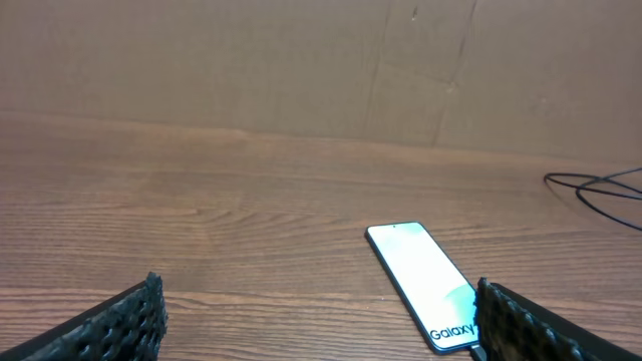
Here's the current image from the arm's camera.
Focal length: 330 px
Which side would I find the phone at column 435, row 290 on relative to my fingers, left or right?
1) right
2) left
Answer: 1) right
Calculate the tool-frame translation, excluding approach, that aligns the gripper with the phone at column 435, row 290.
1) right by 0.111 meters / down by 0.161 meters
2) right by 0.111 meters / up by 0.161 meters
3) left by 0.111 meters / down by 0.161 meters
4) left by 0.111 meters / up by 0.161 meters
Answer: 1) right by 0.111 meters / down by 0.161 meters
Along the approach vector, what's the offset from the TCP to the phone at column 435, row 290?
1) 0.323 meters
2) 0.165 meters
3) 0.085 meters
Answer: 2) 0.165 meters
